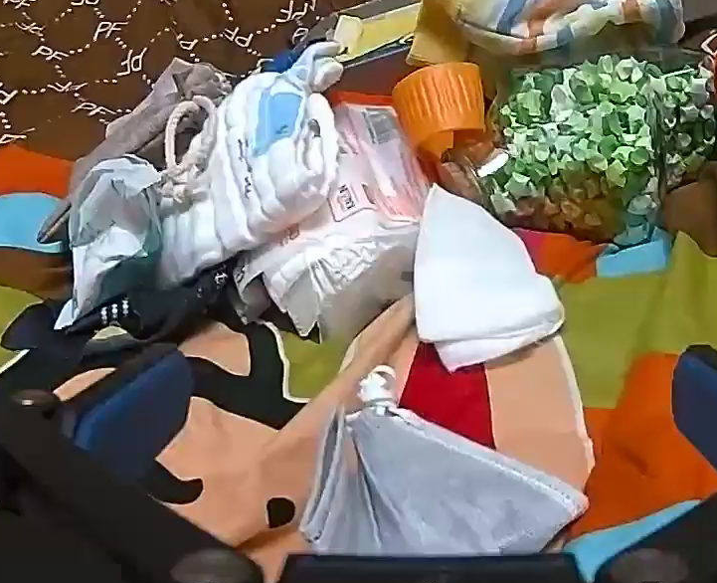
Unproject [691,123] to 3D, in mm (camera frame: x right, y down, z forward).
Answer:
(191, -94, 386)

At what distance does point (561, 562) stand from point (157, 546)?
0.119ft

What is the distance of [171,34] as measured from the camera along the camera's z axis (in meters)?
0.77

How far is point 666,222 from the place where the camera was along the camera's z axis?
1.242 feet

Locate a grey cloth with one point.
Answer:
[429,488]

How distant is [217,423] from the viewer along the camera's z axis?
1.091 feet

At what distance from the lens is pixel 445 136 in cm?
39.8

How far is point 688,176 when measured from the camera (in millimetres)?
385

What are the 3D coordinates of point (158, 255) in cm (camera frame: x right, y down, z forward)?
(-10.6, -1.8, 38.3)

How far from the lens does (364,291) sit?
0.37m

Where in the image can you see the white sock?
(479, 290)

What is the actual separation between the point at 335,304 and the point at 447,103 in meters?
0.13

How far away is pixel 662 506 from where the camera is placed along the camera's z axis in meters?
0.26

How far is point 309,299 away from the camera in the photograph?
368mm
